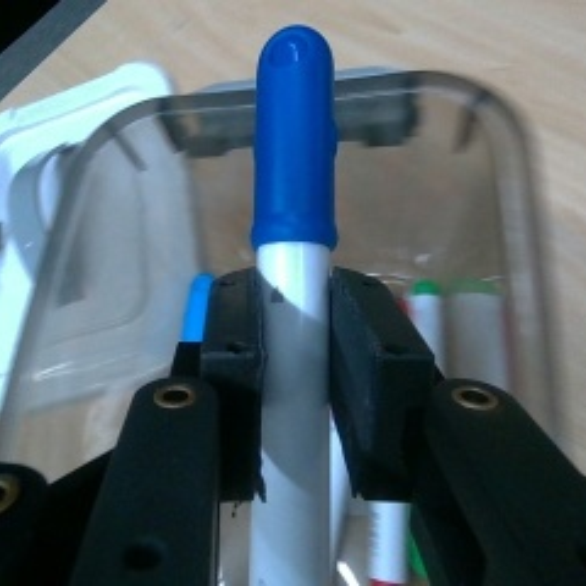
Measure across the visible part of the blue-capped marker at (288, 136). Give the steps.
True size ≈ 1.7 cm
Edges: (254, 136), (337, 138)
Size in the image = sqrt((337 - 254)^2 + (138 - 136)^2) = 83 px
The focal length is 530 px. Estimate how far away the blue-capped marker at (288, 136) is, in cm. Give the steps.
Depth = focal length * true size / size in the image = 530 * 1.7 / 83 = 10.9 cm
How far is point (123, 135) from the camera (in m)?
0.208
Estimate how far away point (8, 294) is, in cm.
35.1
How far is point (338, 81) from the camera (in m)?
0.188
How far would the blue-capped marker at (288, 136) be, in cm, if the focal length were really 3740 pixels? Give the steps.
Depth = focal length * true size / size in the image = 3740 * 1.7 / 83 = 76.6 cm
